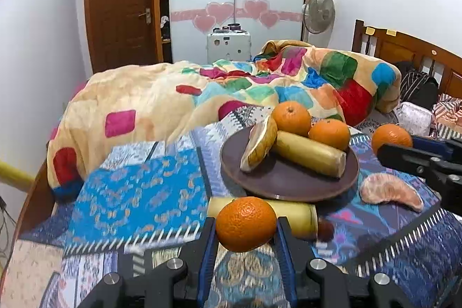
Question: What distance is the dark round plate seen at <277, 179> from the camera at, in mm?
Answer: Approximately 269 mm

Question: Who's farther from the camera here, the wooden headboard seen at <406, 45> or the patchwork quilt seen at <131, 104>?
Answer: The wooden headboard

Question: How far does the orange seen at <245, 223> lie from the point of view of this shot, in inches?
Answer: Approximately 4.0 in

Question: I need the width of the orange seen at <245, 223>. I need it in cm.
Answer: Approximately 3.2 cm

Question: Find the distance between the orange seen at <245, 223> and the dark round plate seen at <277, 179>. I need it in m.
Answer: Approximately 0.172 m

